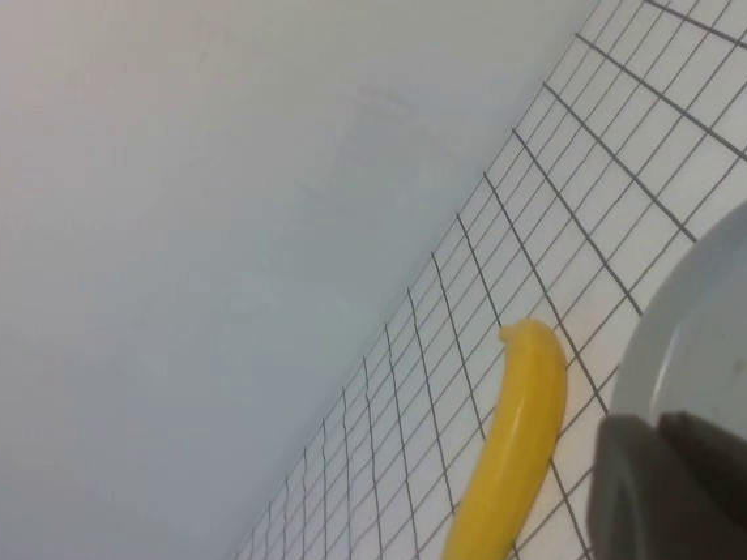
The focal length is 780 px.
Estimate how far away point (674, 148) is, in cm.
47.8
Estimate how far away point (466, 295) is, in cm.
66.4
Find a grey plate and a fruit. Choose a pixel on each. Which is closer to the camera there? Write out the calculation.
Grey plate: at (700, 351), depth ≈ 38.2 cm
Fruit: at (511, 466), depth ≈ 44.8 cm
Compare the depths: 38.2 < 44.8
Answer: grey plate
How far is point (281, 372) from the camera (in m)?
0.859
